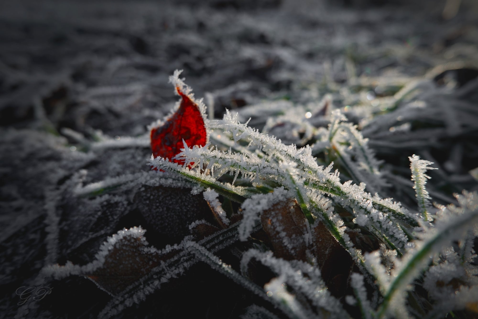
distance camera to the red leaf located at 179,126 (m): 0.105
